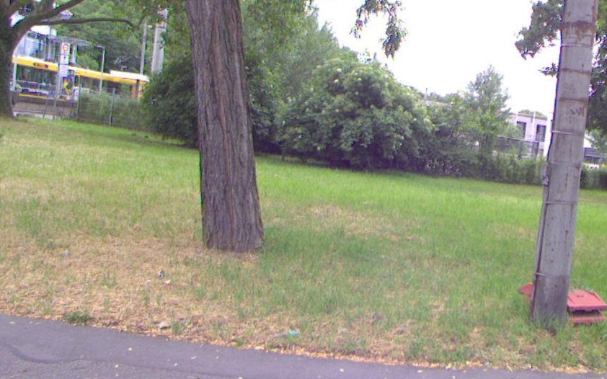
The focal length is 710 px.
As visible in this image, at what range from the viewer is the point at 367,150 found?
25.4 metres

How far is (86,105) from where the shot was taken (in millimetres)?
37362

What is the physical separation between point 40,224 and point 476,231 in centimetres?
618

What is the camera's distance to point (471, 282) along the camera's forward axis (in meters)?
7.20

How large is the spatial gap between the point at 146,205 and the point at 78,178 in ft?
8.28

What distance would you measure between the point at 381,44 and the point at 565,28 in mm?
6430

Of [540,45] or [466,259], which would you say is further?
[540,45]

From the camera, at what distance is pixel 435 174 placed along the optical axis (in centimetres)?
2773

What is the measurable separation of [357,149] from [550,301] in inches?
762

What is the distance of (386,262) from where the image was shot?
7.51 metres

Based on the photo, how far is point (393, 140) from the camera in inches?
924

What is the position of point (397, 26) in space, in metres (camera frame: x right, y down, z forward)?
(1.55, -2.58, 11.55)

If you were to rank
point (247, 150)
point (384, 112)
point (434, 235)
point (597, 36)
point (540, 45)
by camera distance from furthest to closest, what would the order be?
point (540, 45) → point (384, 112) → point (434, 235) → point (247, 150) → point (597, 36)

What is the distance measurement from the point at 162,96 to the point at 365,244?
72.8 feet

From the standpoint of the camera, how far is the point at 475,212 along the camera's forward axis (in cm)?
1372

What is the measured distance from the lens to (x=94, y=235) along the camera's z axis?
7.63 m

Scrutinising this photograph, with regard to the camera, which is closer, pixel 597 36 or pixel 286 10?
pixel 597 36

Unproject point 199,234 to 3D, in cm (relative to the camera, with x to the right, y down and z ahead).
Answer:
(-111, 47, 806)

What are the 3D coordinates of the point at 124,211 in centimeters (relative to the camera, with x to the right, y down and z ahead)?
(-216, 26, 924)

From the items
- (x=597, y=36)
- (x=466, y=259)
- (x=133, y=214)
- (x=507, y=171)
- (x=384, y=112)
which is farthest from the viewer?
(x=507, y=171)

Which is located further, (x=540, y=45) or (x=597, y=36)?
(x=540, y=45)

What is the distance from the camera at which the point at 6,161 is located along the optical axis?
13.3m

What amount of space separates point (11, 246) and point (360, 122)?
17497 mm
